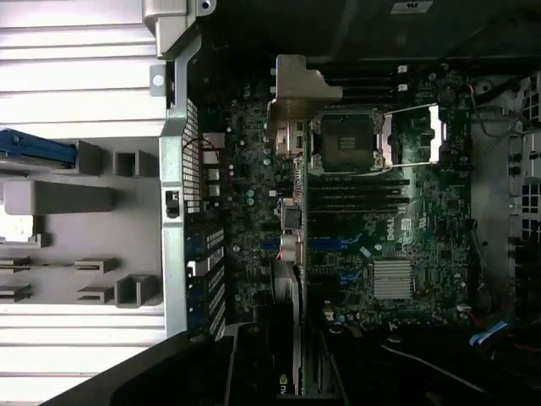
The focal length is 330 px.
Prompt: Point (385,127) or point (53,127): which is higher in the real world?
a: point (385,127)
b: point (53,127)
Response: a

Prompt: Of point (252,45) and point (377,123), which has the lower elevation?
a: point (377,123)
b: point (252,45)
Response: a

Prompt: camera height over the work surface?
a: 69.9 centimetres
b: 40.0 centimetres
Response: b

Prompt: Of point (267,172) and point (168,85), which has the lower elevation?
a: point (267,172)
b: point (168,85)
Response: a

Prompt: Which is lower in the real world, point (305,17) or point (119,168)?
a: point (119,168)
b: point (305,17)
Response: a

